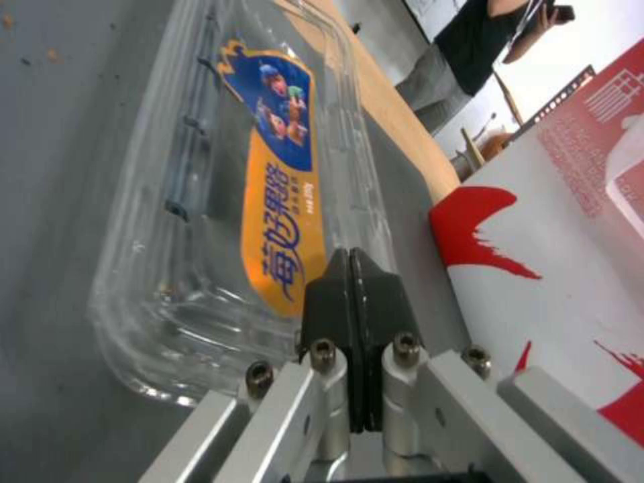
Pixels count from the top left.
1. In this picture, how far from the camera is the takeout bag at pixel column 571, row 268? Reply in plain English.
The camera is 29.0 cm from the takeout bag at pixel column 571, row 268.
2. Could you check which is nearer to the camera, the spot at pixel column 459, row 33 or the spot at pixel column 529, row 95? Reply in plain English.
That would be the spot at pixel column 459, row 33.
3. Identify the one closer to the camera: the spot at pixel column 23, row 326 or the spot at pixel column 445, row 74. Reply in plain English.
The spot at pixel column 23, row 326 is closest.
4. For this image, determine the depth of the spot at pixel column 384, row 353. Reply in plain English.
Somewhere near 9.7 cm.
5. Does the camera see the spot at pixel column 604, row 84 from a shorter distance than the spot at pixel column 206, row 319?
nope
